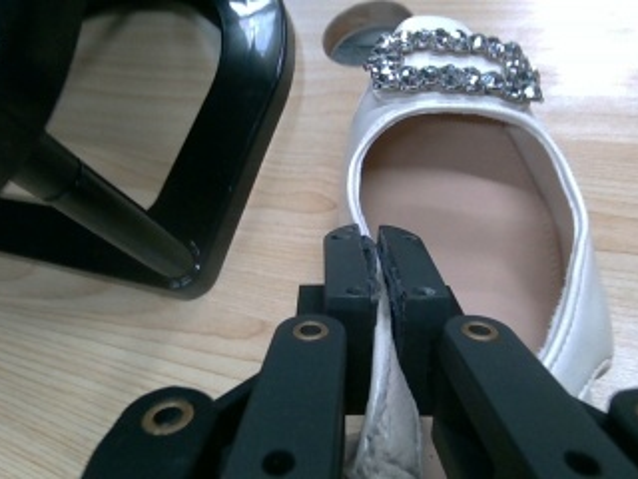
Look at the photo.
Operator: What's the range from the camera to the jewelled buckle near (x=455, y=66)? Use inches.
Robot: Roughly 5 inches.
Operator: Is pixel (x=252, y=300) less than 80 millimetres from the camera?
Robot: No
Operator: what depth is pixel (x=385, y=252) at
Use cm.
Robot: I'd say 10 centimetres.
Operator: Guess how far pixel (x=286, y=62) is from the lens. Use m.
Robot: The camera is 0.23 metres from pixel (x=286, y=62).
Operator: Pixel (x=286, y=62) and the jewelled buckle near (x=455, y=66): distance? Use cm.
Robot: About 11 centimetres.
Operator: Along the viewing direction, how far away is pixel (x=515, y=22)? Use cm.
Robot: The depth is 20 centimetres.
